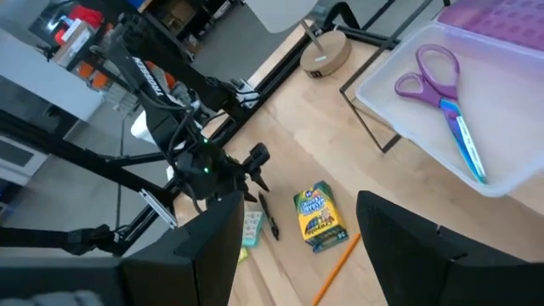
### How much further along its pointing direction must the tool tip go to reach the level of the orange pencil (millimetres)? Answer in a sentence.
The orange pencil lies ahead of the gripper tips, along the gripper axis, by 258mm.

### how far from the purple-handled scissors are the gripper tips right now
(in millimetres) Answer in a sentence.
The purple-handled scissors is located 299mm from the end effector's fingertips.

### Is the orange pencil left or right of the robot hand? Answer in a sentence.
The orange pencil is positioned to the gripper's right.

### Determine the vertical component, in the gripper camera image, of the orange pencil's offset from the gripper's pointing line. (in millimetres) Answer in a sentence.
In the gripper's frame, the orange pencil sits relative to its pointing line, up or down, at 289mm down.

